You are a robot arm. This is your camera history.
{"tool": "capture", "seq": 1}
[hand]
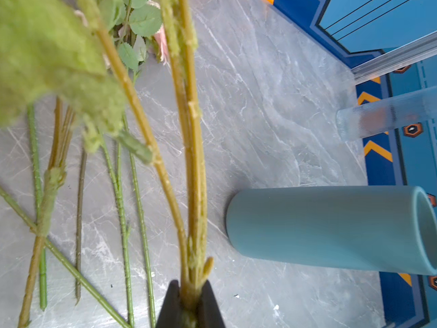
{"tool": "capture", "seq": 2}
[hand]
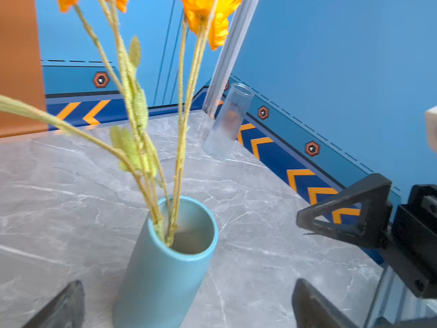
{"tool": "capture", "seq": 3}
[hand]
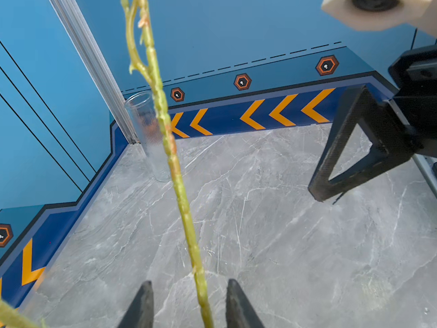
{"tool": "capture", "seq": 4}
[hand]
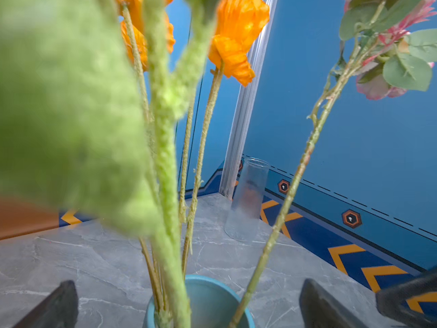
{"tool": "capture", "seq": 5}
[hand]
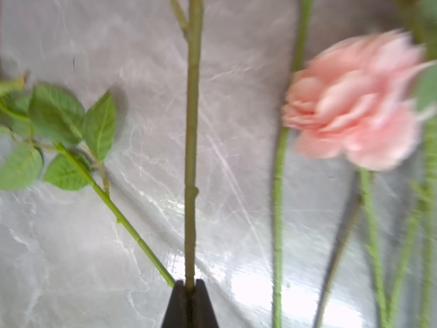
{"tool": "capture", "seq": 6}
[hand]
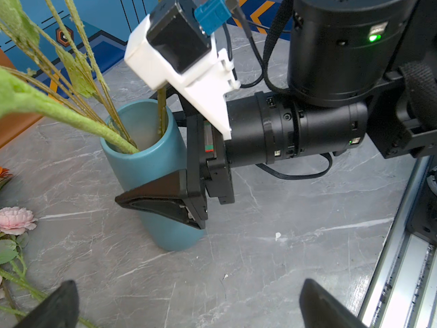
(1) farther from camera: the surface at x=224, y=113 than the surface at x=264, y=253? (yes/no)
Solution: no
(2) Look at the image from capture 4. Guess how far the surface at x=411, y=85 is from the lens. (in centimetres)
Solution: about 21.9 cm
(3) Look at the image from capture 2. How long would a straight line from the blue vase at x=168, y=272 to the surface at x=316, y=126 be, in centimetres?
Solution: about 65.2 cm
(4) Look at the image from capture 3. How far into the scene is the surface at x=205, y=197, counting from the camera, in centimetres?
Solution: about 50.8 cm
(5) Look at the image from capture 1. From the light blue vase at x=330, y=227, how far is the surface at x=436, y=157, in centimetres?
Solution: about 67.8 cm
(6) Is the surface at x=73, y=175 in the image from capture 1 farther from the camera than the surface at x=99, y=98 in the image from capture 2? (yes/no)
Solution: no
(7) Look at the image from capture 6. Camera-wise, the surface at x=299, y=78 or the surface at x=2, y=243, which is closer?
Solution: the surface at x=299, y=78
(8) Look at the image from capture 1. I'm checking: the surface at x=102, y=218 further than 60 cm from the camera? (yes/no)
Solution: no
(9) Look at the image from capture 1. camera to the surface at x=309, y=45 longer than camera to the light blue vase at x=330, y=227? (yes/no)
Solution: yes
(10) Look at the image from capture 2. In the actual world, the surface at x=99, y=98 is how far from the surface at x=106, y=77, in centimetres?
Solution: about 5.7 cm
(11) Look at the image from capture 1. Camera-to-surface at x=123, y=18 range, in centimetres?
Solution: about 23.8 cm
